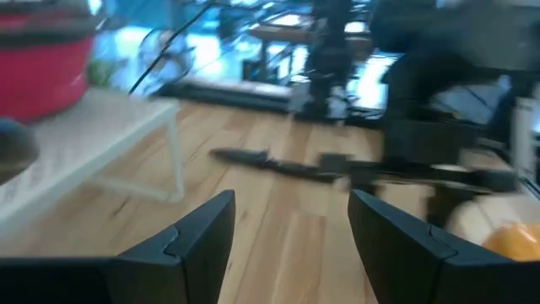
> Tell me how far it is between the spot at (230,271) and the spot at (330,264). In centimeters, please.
That's roughly 10.6 cm.
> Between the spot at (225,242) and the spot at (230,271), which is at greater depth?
The spot at (230,271) is the farther one.
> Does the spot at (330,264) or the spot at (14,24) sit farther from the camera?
The more distant is the spot at (330,264).
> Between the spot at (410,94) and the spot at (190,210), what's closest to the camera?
Going with the spot at (410,94).
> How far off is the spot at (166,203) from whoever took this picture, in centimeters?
Close to 35.6 cm.
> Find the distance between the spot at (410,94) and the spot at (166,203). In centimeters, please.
approx 31.1 cm
